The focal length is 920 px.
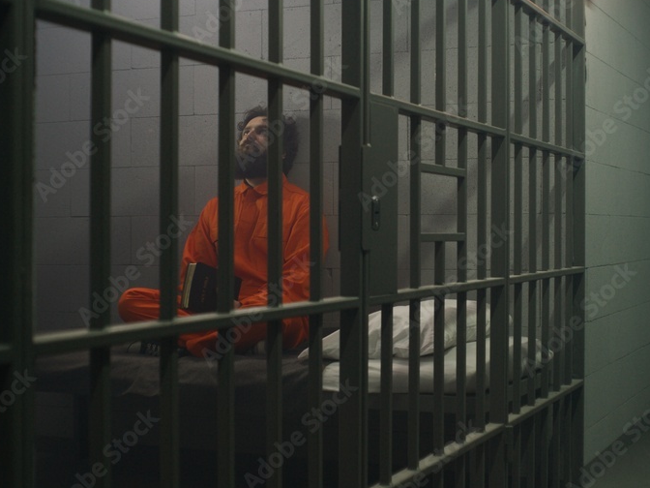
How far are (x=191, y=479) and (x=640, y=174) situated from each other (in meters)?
2.54

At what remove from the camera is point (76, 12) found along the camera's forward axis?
1.12 meters

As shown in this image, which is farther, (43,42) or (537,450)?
(43,42)

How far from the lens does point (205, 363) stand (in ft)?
10.8

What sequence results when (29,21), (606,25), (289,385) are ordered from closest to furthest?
1. (29,21)
2. (289,385)
3. (606,25)

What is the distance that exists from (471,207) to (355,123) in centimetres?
186

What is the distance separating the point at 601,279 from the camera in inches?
146

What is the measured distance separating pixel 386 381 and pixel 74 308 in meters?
2.78

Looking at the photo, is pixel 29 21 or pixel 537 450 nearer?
pixel 29 21

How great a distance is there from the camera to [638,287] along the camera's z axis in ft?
14.3

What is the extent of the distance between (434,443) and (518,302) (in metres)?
0.73

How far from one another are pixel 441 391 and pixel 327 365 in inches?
40.3

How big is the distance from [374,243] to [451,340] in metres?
1.53

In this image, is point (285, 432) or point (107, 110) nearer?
point (107, 110)

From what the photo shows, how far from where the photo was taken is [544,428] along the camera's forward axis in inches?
118

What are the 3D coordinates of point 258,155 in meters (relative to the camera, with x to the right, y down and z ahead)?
(-0.27, -0.37, 3.81)

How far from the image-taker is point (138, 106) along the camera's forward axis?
421 centimetres

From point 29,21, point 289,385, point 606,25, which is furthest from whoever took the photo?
point 606,25

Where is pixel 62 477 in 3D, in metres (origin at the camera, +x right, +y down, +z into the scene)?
(-1.02, 0.91, 3.60)

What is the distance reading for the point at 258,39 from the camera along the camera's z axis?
3991mm

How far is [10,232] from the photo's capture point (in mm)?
1019

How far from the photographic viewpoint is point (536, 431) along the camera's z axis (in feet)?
10.0

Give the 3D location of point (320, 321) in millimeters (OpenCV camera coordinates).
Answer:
(-8, 138, 1633)
